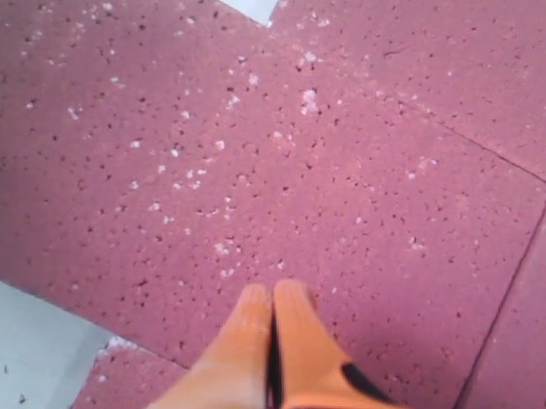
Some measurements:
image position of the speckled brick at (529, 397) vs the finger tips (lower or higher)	lower
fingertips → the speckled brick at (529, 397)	12 centimetres
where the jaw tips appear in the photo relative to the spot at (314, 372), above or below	above
